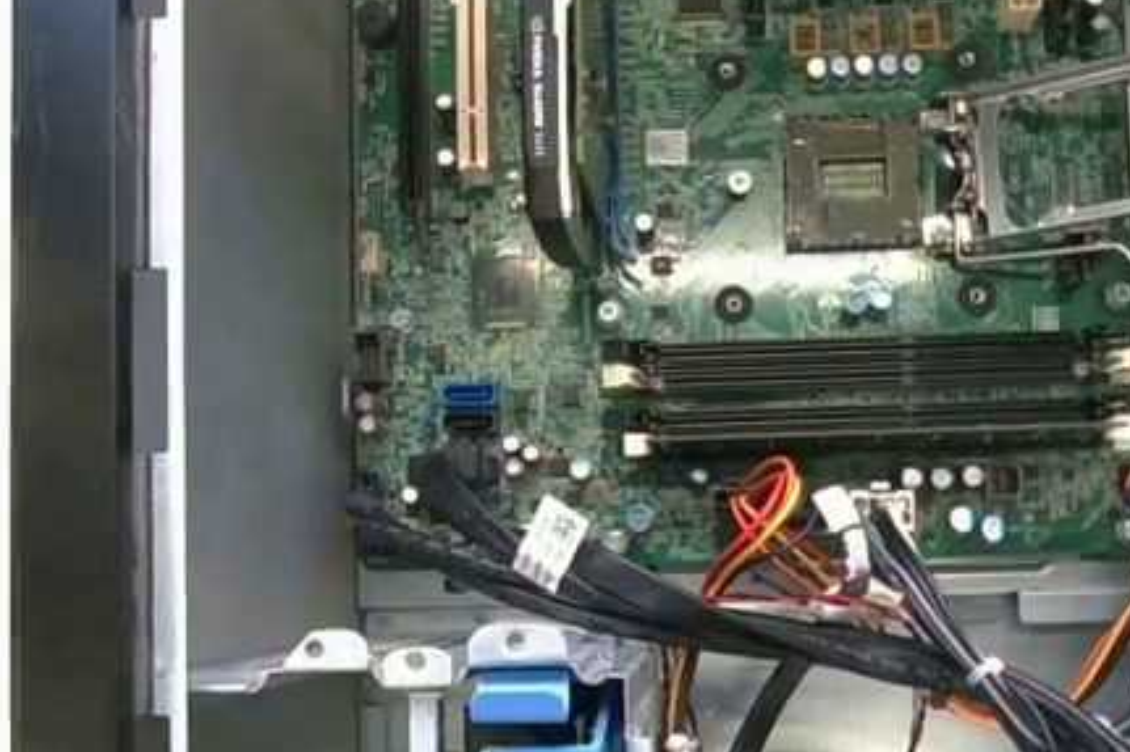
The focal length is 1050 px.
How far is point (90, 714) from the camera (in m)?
0.169
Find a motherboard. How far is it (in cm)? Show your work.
Pixel: (656, 169)
Endpoints: (357, 225), (1068, 225)
Span in pixels = 1068 − 357 = 711 px
Actual span ≈ 21.8 cm
Distance = focal length × actual span / span in pixels = 1050 × 21.8 / 711 = 32.2 cm
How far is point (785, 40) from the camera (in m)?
0.327
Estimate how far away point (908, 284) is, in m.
0.321
